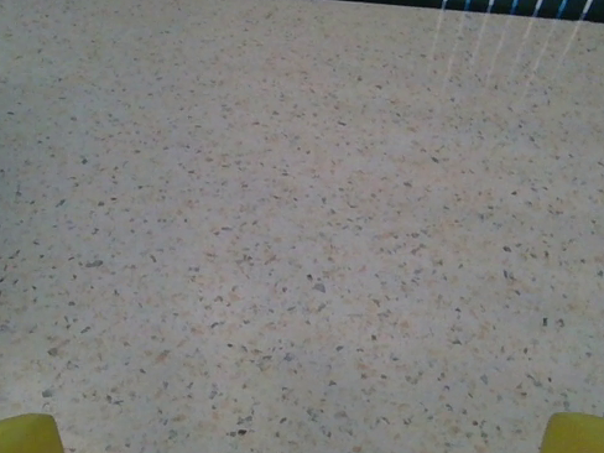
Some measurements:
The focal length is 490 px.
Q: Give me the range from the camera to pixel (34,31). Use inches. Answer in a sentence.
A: The distance between the lens and pixel (34,31) is 14.1 in.
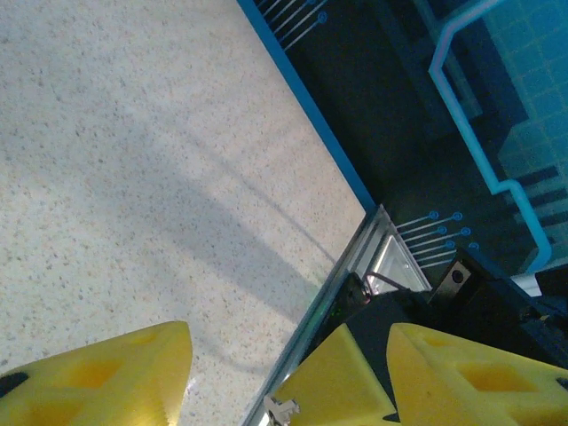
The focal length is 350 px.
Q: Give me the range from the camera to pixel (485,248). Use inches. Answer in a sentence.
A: The distance between the lens and pixel (485,248) is 26.2 in.
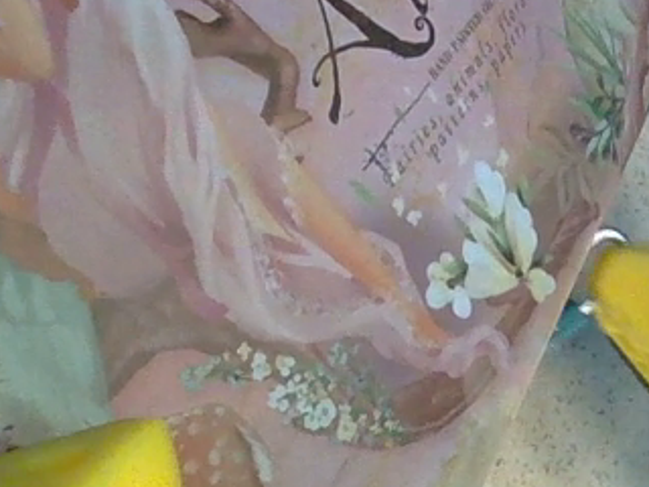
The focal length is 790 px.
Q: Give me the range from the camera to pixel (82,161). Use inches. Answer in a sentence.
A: The distance between the lens and pixel (82,161) is 4.4 in.
